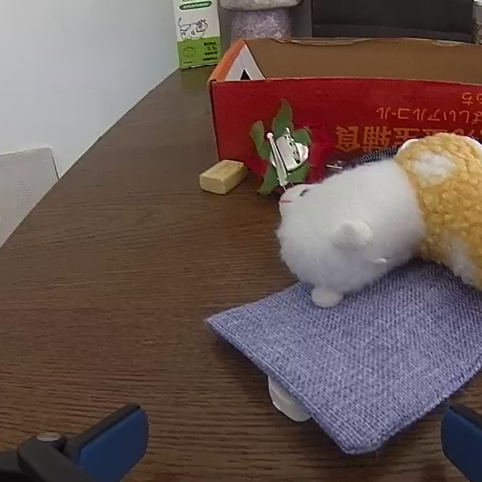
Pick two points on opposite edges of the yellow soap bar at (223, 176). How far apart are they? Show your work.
True span ≈ 3.5 cm
Edges: (203, 191), (243, 163)
Span in the image = √((243 − 203)² + (191 − 163)²) = 49 px
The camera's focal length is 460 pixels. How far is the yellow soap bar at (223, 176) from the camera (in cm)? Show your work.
Depth = focal length × true span ÷ span in the image = 460 × 3.5 ÷ 49 = 32.9 cm
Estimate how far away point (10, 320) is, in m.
0.225
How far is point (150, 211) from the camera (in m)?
0.307
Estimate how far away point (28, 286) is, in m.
0.247
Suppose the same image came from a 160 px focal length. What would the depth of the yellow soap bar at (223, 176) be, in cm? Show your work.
Depth = focal length × true span ÷ span in the image = 160 × 3.5 ÷ 49 = 11.4 cm
